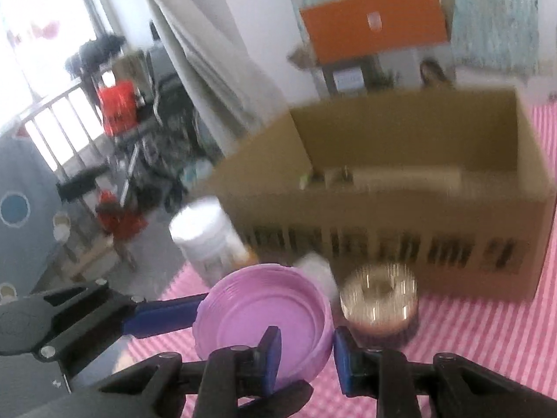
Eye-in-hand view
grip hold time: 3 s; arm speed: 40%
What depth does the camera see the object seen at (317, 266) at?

around 265 mm

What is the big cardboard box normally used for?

Storing or shipping things

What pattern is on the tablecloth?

It has a pink and white striped or checked pattern.

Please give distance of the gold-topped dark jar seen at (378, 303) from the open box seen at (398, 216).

around 62 mm

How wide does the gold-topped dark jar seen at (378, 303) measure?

around 56 mm

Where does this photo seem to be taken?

It seems to be a cluttered room indoors, with a cloth-covered table in front.

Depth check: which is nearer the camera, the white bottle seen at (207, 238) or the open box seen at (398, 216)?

the open box

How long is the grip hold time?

The grip hold time is 3 s.

